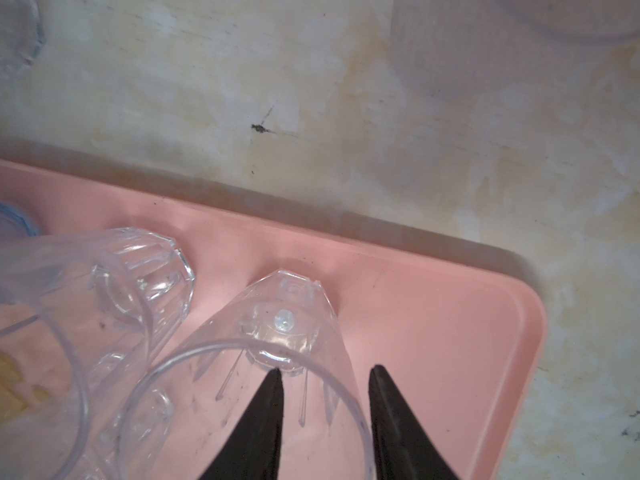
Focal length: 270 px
Distance from the claw tips to the salmon-pink tray located at 449,322 is estimated at 4.5 inches.
